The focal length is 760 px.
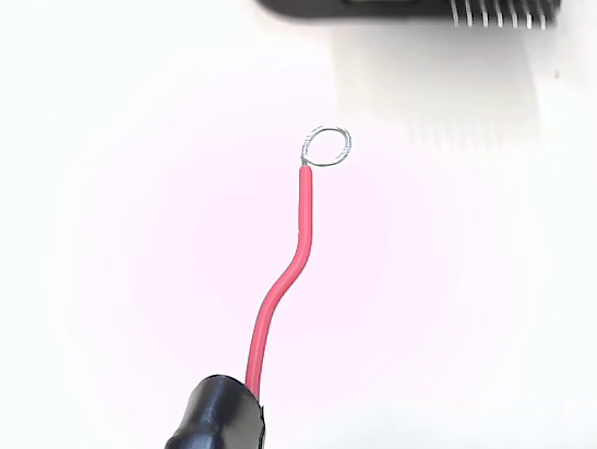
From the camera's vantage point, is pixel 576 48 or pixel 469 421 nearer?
pixel 469 421

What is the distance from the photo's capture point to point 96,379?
0.272 metres

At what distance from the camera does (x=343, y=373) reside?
265 mm

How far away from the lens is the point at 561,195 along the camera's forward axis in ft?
0.952

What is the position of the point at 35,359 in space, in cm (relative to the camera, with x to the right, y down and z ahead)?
(-10.5, 5.3, 27.8)

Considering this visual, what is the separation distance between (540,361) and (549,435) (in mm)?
29

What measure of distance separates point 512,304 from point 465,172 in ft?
0.195

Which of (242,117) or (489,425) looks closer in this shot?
(489,425)

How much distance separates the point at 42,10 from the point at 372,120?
0.195 meters

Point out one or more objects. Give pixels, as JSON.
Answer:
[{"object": "red wire", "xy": [282, 278]}]

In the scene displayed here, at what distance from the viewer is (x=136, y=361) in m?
0.274

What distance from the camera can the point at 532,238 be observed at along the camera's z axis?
282 millimetres

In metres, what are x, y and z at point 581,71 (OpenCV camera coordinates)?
(0.130, -0.071, 0.318)

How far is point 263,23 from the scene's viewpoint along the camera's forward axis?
1.136 ft

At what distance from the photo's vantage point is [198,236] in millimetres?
297

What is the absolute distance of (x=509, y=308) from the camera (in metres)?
0.270

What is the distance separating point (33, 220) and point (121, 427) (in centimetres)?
10.3
